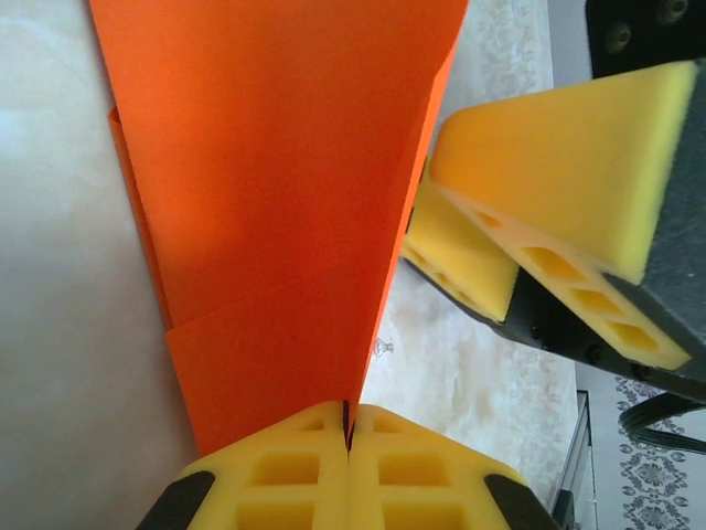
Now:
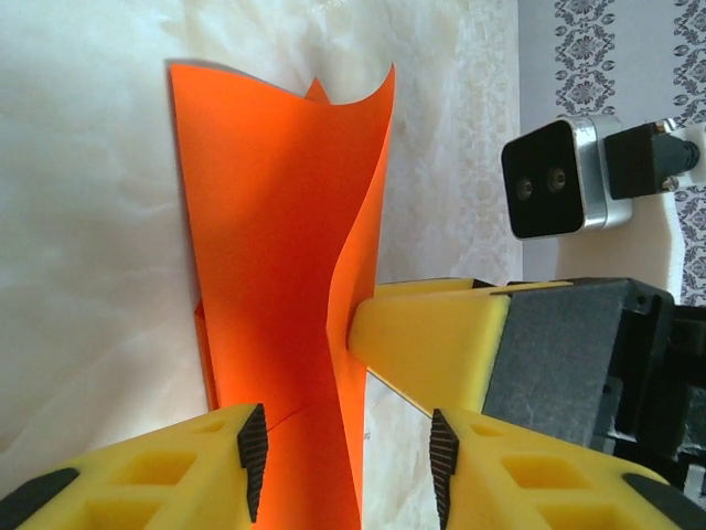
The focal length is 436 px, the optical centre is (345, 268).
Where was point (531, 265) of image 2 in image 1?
hidden
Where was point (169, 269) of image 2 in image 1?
[53, 34]
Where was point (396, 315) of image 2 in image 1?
moved
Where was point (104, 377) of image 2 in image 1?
out of view
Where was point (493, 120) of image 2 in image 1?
[519, 26]
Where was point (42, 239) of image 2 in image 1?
out of view
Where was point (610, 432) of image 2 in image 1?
out of view
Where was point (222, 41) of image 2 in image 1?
out of view
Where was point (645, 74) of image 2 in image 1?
out of view
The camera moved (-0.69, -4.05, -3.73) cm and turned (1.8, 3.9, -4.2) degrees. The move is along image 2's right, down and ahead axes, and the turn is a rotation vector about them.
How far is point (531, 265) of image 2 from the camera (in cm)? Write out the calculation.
Match in image 1: hidden, so can't triangulate
Depth by eye ≈ 61.9 cm
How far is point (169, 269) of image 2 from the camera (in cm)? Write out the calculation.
Match in image 1: (53, 34)
Lens distortion: small
Corrected for the turn = (53, 34) rotated by (-1.8, -3.9, 4.2) degrees = (32, 18)
Shift in y = 18 - 269 = -251 px
Pixels from centre = 18 - 268 = -250 px
Depth = (focal length × move down - pixels from centre × move ahead) / shift = (436 × (-4.05) - (-250) × (-3.73)) / (-251) = (-1765.8 - 932.5) / (-251) = -2698.3 / (-251) = 10.8 cm
